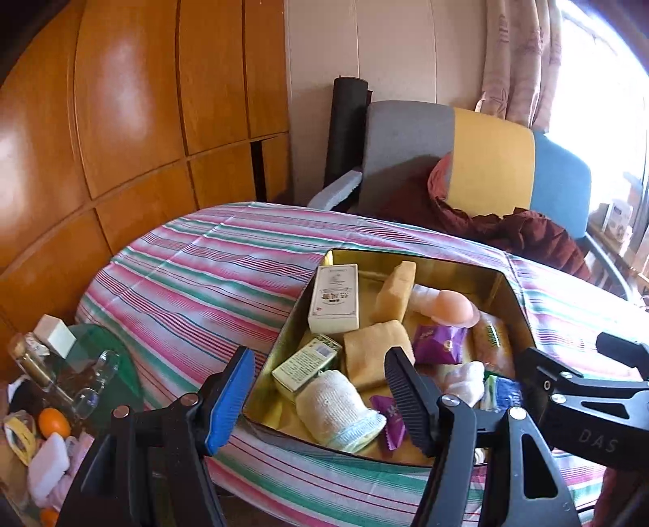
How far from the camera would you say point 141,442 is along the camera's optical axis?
54 mm

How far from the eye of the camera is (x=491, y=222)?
711 mm

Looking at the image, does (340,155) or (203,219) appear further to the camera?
(340,155)

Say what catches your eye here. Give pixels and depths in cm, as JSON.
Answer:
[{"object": "counter", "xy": [195, 284], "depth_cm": 38.8}, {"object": "gold tin", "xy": [493, 292], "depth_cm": 31.4}, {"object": "rolled white sock", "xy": [337, 410], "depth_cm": 17.7}]

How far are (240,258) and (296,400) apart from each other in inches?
12.34

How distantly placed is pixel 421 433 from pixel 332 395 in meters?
0.131

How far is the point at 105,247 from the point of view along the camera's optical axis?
0.502 meters

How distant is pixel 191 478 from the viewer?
41 millimetres

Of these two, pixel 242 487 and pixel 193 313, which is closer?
pixel 242 487

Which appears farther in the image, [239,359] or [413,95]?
[413,95]

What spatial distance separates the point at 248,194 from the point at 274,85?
620 millimetres

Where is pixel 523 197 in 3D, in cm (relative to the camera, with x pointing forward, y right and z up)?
(71.8, 83.8, 35.2)

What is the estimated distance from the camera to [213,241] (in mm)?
514

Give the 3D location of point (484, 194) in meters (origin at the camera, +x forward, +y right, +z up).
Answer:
(0.799, 0.669, 0.357)

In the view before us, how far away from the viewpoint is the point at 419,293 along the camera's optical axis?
28.9 centimetres

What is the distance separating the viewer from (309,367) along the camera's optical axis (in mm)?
224

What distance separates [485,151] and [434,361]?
0.960 meters

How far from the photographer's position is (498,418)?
0.061 meters
